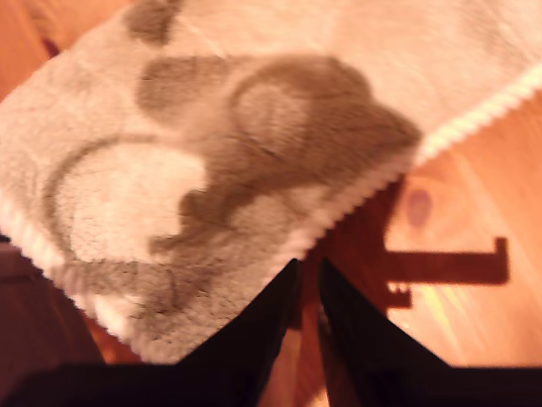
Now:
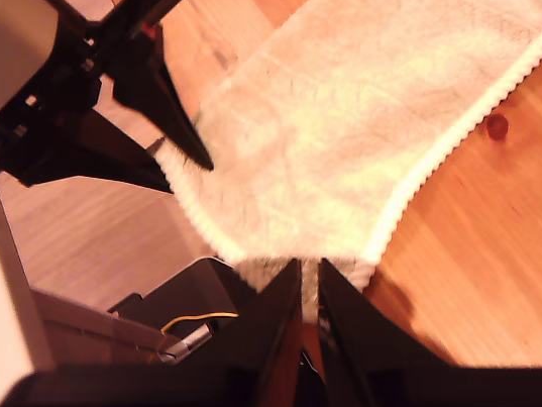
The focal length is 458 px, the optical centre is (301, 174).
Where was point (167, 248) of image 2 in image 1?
hidden
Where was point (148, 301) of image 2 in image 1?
hidden
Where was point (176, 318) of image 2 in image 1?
hidden
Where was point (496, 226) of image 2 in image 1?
hidden
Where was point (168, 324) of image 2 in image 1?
hidden
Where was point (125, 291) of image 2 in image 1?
hidden
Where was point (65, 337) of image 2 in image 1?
out of view
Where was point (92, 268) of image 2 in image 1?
out of view
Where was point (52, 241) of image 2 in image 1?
out of view
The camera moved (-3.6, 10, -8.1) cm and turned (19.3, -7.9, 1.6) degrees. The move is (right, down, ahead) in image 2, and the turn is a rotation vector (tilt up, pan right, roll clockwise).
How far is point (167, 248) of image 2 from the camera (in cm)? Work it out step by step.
Match in image 1: hidden, so can't triangulate
Depth by eye ≈ 112.3 cm
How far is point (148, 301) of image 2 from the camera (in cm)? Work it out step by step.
Match in image 1: hidden, so can't triangulate
Depth by eye ≈ 94.5 cm
